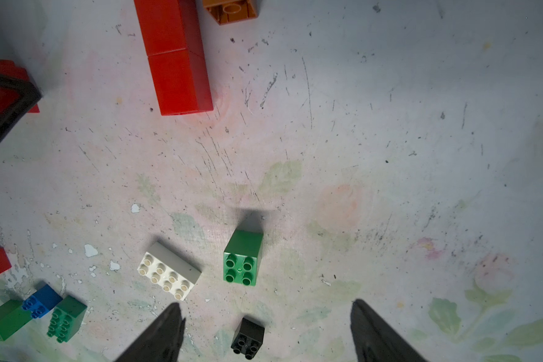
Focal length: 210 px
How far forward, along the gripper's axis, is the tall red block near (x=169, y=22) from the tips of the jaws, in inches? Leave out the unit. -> 4.6
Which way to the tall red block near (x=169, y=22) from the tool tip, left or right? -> left
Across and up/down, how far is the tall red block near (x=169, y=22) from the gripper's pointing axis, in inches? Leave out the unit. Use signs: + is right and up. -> -2.6, 4.8
